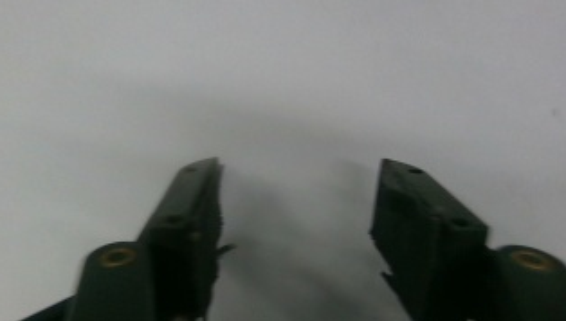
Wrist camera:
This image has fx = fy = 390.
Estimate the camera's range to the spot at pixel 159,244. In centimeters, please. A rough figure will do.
Depth: 7 centimeters.
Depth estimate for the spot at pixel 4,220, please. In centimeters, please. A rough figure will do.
About 11 centimeters from the camera.
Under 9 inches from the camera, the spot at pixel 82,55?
Yes
